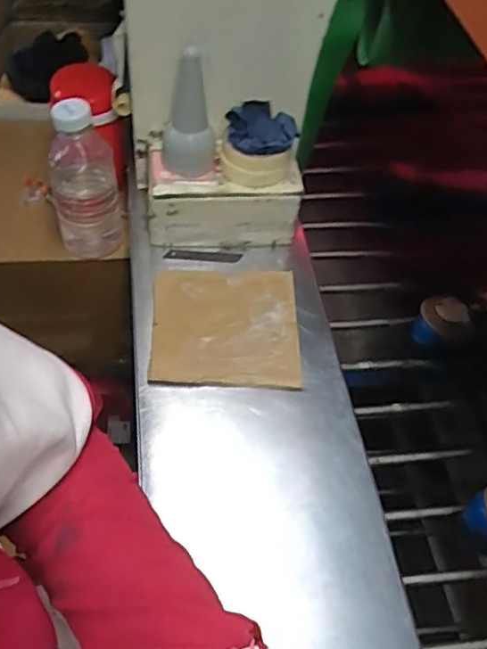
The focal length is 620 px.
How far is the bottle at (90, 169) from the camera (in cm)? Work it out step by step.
Endpoints: (68, 98), (95, 259)
Actual size ~ 22.7 cm
Size in the image = sqrt((95 - 68)**2 + (259 - 98)**2) = 163 px
Depth = focal length * actual size / size in the image = 620 * 22.7 / 163 = 86.3 cm
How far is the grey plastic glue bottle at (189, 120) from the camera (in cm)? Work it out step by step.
Endpoints: (189, 47), (188, 179)
Actual size ~ 16.0 cm
Size in the image = sqrt((189 - 188)**2 + (179 - 47)**2) = 132 px
Depth = focal length * actual size / size in the image = 620 * 16.0 / 132 = 75.2 cm
